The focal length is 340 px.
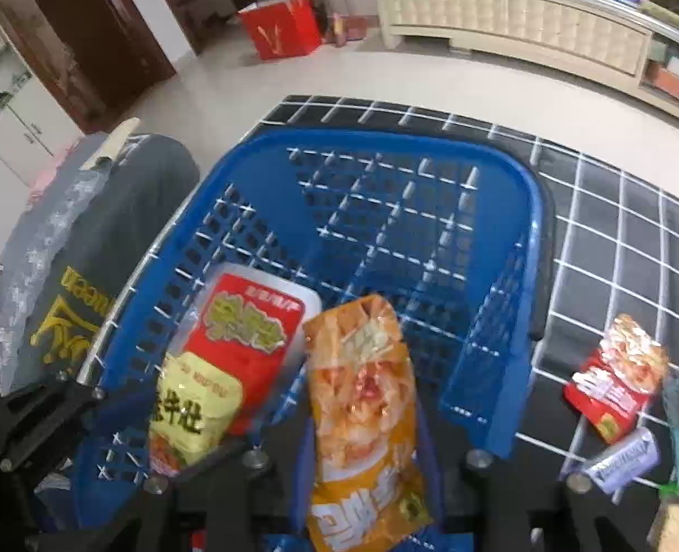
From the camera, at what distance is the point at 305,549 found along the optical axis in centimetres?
17.8

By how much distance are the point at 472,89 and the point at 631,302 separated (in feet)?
3.737

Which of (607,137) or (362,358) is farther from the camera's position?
(607,137)

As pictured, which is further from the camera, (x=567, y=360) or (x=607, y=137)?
(x=607, y=137)

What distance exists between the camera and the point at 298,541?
0.181 m

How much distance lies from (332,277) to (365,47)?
1.619 metres

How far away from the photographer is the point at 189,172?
63.9 centimetres

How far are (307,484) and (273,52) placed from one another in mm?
2031

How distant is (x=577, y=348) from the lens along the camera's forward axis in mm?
196

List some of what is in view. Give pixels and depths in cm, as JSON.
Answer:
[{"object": "red packet", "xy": [617, 380], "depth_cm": 17.0}, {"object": "white grid", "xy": [644, 219], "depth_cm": 22.3}, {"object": "orange snack packet", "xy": [363, 419], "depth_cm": 9.5}]

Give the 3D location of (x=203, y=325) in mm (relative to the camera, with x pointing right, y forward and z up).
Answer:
(-57, 132, -20)

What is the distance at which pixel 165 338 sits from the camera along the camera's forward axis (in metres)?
0.158

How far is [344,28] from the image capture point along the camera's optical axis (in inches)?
59.59

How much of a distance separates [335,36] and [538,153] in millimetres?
1699

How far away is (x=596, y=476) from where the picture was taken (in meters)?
0.135

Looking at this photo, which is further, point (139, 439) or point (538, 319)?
point (139, 439)

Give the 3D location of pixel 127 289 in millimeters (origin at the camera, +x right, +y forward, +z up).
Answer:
(-256, 352, -10)

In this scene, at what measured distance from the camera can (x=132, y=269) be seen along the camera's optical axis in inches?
22.83
